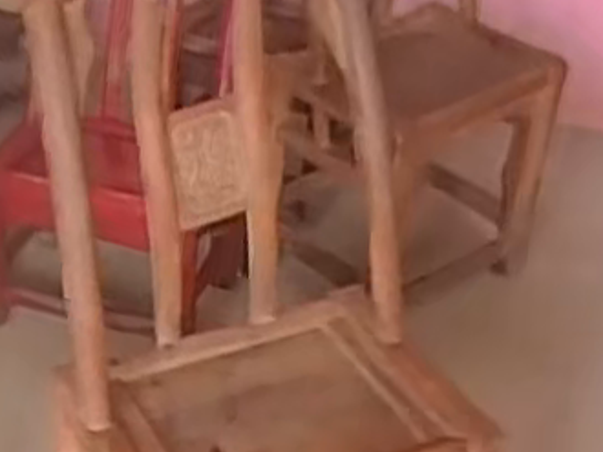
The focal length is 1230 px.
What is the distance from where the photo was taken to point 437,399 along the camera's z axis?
1368 millimetres

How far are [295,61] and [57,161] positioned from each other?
2.927ft

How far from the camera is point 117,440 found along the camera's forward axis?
1.247m

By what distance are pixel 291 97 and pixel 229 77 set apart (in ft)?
1.913

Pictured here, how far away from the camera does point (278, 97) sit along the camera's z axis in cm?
201.0

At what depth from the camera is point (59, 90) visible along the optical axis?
1.159m

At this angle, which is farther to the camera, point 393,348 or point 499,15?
point 499,15

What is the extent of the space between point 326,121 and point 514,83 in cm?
31.2

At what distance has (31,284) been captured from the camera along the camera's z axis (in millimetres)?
2030

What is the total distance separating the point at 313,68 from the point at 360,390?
2.519 feet

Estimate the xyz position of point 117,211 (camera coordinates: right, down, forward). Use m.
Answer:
(-0.281, -0.022, 1.869)

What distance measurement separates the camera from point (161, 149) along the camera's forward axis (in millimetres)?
1299

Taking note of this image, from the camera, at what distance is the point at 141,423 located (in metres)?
1.314

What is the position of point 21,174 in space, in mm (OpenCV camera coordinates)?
(-412, -75, 1788)

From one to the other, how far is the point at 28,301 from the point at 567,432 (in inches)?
36.38

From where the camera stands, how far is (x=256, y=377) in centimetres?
138.3

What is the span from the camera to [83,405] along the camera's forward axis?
1.293 meters

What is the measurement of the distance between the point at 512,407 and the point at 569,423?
97mm

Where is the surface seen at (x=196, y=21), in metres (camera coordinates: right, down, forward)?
(-0.194, -0.374, 2.274)
